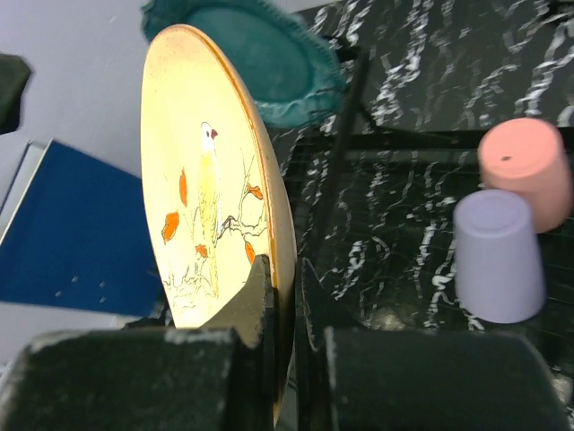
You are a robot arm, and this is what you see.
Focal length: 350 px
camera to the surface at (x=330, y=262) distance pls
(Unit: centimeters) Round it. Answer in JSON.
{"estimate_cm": 56}
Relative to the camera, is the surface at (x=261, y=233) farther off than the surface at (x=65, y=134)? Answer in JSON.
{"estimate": false}
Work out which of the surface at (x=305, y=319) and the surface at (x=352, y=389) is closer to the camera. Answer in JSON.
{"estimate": "surface at (x=352, y=389)"}
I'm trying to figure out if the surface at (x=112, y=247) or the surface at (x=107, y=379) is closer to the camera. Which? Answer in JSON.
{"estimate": "surface at (x=107, y=379)"}
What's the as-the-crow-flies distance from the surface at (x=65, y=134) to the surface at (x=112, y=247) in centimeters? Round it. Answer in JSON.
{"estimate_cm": 25}
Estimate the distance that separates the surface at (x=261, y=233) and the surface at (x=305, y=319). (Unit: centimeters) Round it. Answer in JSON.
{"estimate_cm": 6}
